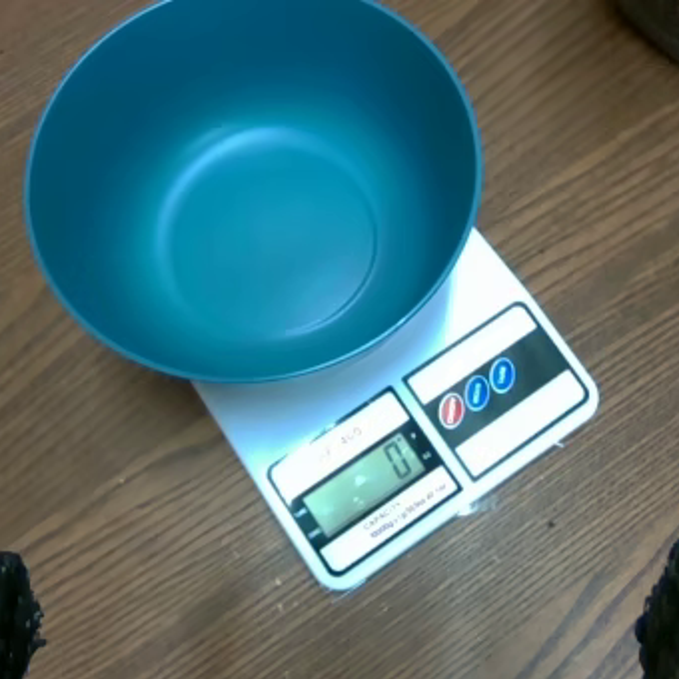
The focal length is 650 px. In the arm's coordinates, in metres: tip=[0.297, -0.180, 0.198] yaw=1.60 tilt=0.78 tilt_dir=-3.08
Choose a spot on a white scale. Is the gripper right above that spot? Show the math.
White scale: at (378, 440)
Going straight down, the gripper lands at: (362, 581)
Offset right in the picture ~ 0.007 m
Offset up in the picture ~ 0.061 m
Picture right, in the arm's axes = (cos(yaw), sin(yaw)) = (cos(1.60), sin(1.60)) = (-0.029, 1.000)
Picture up, in the arm's axes = (-sin(yaw), cos(yaw)) = (-1.000, -0.029)
Move = offset right * picture right + offset up * picture up = 0.007 * (-0.029, 1.000) + 0.061 * (-1.000, -0.029) = (-0.061, 0.005) m
New position = tip + move = (0.297, -0.180) + (-0.061, 0.005) = (0.236, -0.175) m
Distance to move = sqrt((-0.061)**2 + 0.005**2) = 0.061 m
Lined up (within 0.02 m)? 0.061 >= 0.02, so no
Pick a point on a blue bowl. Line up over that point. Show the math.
Blue bowl: at (254, 172)
Going straight down, the gripper lands at: (362, 581)
Offset right in the picture ~ -0.053 m
Offset up in the picture ~ 0.184 m
Picture right, in the arm's axes = (cos(yaw), sin(yaw)) = (cos(1.60), sin(1.60)) = (-0.029, 1.000)
Picture up, in the arm's axes = (-sin(yaw), cos(yaw)) = (-1.000, -0.029)
Move = offset right * picture right + offset up * picture up = -0.053 * (-0.029, 1.000) + 0.184 * (-1.000, -0.029) = (-0.182, -0.058) m
New position = tip + move = (0.297, -0.180) + (-0.182, -0.058) = (0.115, -0.238) m
Distance to move = sqrt((-0.182)**2 + (-0.058)**2) = 0.191 m
Lined up already (within 0.02 m)? 0.191 >= 0.02, so no
